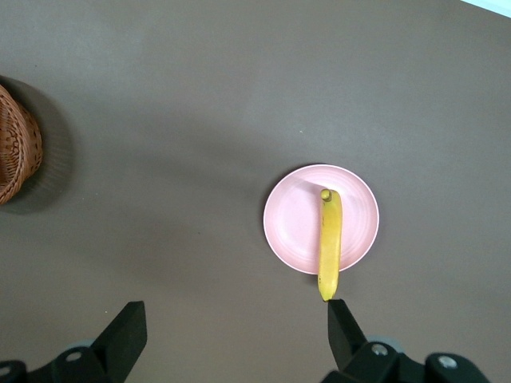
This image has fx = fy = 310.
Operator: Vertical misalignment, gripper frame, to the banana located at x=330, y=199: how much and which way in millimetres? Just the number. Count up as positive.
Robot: 14
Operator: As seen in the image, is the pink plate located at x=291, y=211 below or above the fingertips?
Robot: above
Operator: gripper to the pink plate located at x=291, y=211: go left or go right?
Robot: right
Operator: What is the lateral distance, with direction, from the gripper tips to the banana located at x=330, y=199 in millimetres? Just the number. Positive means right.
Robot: 126
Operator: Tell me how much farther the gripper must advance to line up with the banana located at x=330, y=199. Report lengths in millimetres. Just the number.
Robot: 311
